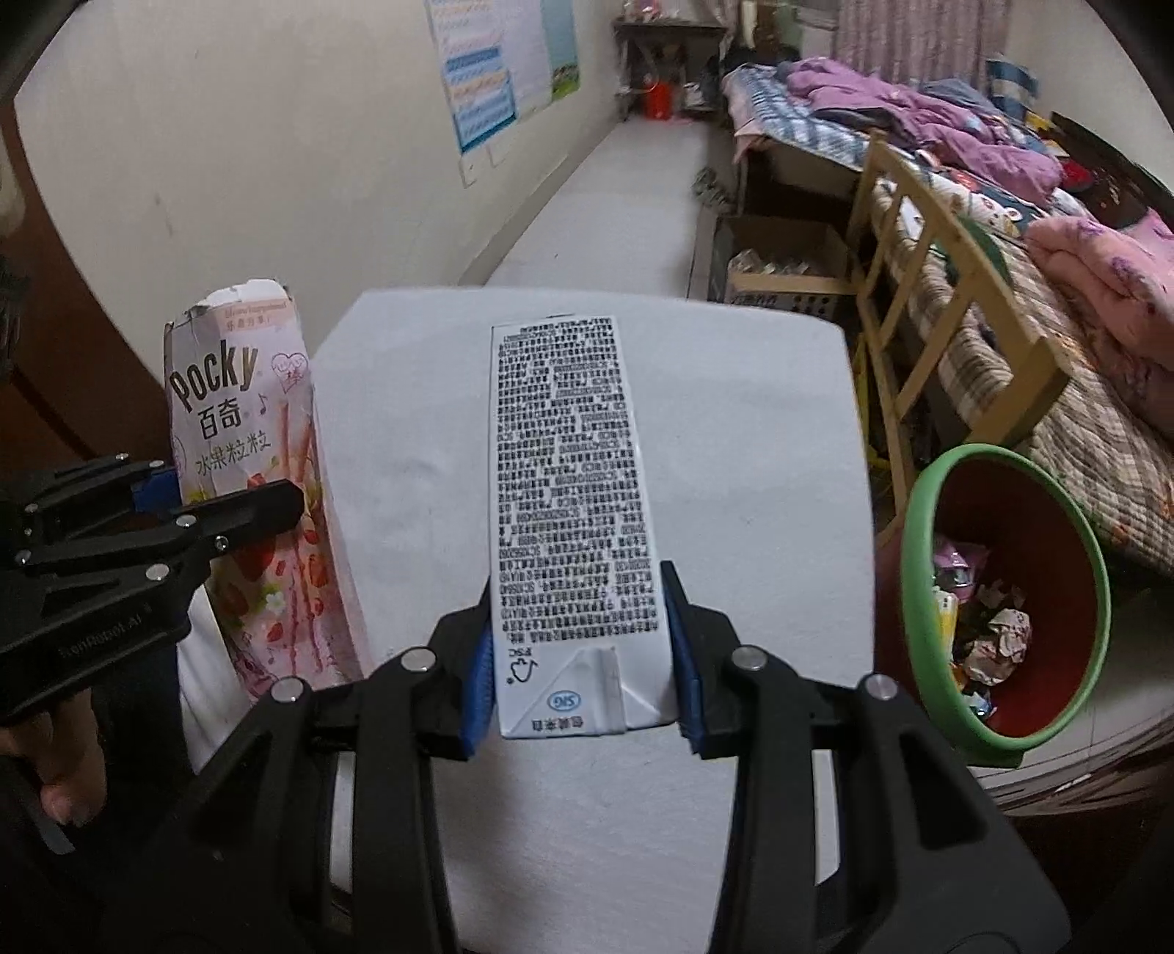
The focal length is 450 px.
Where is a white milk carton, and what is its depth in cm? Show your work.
Position in the image: (569, 470)
Opposite edges: (489, 534), (650, 518)
Apparent size = √((650 - 489)² + (534 - 518)²) = 162 px
Actual size ≈ 3.6 cm
Distance from the camera = focal length × actual size / apparent size = 450 × 3.6 / 162 = 10.0 cm
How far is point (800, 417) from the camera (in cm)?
32.7
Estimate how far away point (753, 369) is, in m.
0.36
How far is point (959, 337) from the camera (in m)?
0.41
